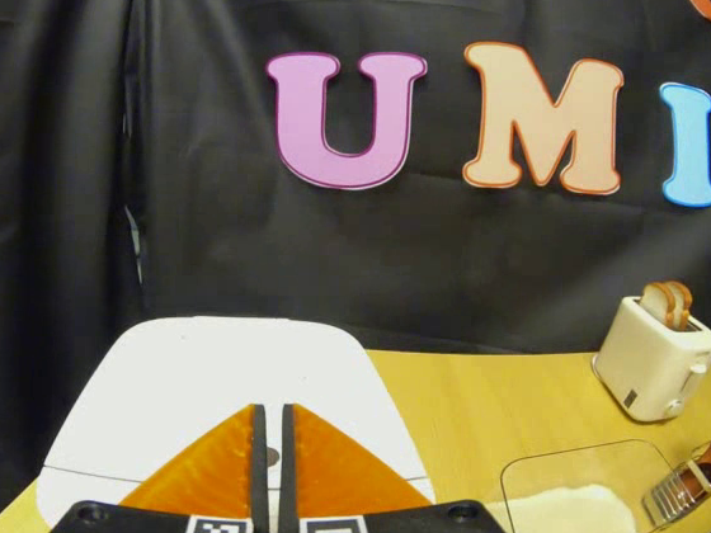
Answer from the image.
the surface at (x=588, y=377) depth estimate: 24.9in
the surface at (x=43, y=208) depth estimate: 20.1in
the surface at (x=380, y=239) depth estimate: 29.7in
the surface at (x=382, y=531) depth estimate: 2.8in
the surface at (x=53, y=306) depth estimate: 22.3in
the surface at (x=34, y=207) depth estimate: 19.3in
